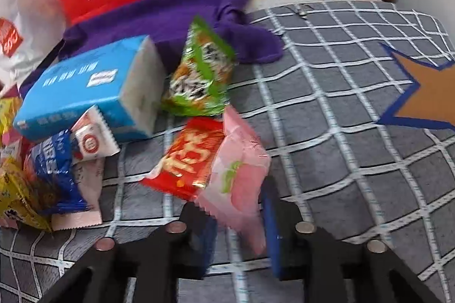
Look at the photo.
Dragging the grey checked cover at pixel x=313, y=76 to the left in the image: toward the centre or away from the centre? toward the centre
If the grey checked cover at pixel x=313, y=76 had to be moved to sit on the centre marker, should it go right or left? left
